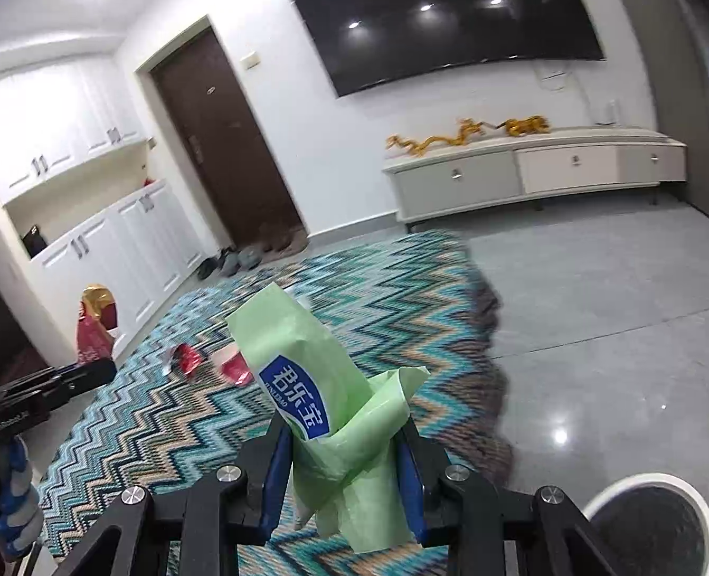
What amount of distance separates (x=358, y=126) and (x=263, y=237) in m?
1.164

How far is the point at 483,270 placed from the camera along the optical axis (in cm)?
122.6

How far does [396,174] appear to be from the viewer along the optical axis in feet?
4.733

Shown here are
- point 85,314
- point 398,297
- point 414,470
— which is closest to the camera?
point 414,470

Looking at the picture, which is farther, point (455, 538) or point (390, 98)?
point (390, 98)

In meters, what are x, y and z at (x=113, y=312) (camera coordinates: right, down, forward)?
(-0.175, 0.012, 0.190)

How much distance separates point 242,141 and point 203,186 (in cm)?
55.0

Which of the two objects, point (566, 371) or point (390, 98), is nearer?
point (566, 371)

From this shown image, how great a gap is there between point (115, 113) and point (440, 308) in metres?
2.811

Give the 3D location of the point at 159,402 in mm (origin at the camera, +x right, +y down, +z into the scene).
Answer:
(-255, 142, 348)

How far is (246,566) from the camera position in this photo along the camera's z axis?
14.4cm

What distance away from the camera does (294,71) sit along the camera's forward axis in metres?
1.473

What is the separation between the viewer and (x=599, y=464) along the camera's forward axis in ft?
1.512

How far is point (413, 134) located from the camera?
5.226ft

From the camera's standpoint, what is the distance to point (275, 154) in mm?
1771

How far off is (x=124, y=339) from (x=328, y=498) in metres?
2.176

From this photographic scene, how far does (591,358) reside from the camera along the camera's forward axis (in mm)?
694

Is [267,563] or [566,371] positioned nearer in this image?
[267,563]

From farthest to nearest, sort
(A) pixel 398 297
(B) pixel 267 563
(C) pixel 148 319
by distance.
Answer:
(C) pixel 148 319
(A) pixel 398 297
(B) pixel 267 563

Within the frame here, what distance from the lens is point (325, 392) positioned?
9.7cm

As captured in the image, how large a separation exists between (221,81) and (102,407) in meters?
2.546

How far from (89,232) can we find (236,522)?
2261 mm

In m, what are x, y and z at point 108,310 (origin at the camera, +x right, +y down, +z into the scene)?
(-0.179, 0.010, 0.187)
